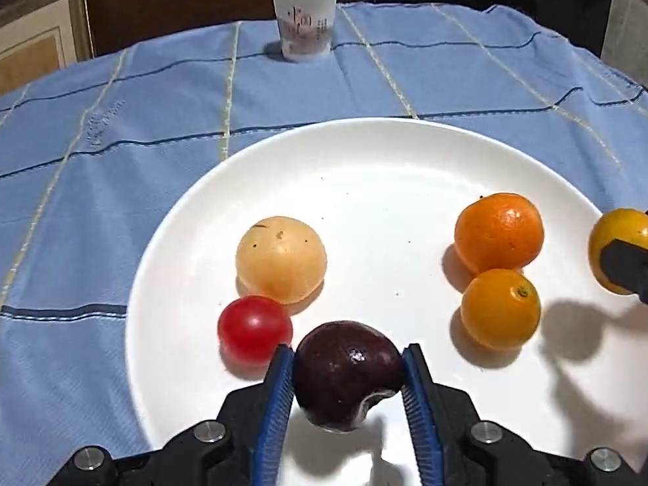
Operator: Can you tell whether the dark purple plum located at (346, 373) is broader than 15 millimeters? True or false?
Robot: True
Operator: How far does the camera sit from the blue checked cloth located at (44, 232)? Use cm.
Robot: 23.2 centimeters or so.
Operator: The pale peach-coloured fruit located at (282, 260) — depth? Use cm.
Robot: Roughly 17.6 centimeters.
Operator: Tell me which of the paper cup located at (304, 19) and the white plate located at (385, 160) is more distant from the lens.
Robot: The farther one is the paper cup.
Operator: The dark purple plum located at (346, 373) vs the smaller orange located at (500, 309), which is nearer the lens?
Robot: The dark purple plum, by the look of it.
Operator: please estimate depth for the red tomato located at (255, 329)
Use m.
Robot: It's 0.157 meters away.
